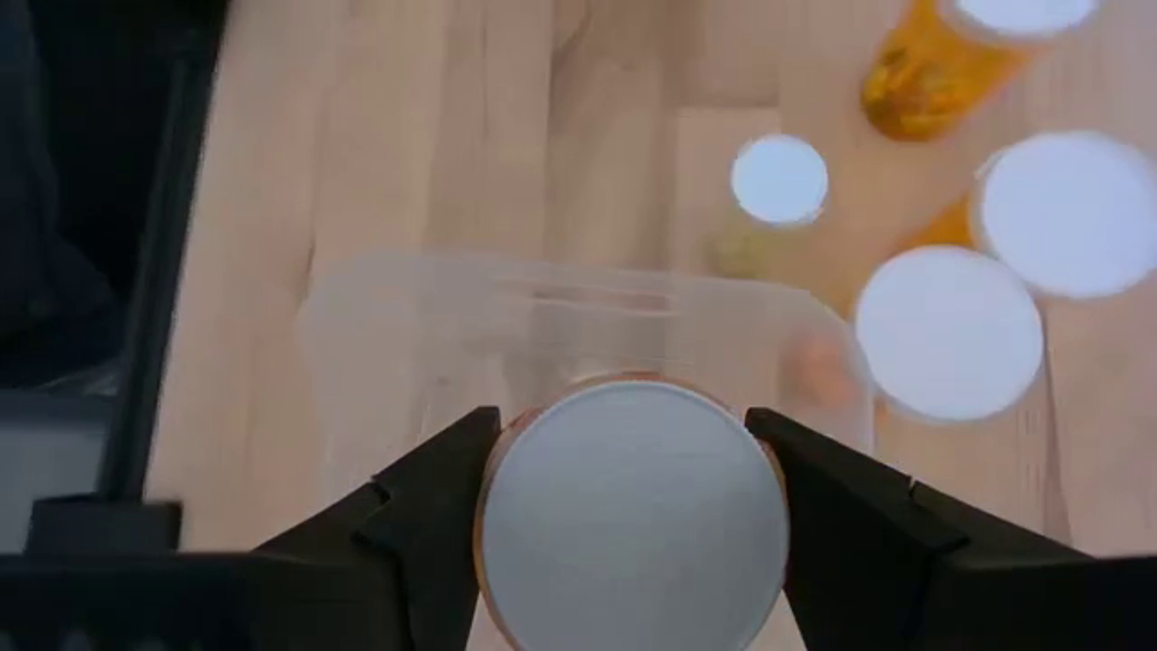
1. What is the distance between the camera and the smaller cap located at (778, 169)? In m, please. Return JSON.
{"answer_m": 0.163}
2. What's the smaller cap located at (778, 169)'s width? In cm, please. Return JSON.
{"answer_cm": 2.6}
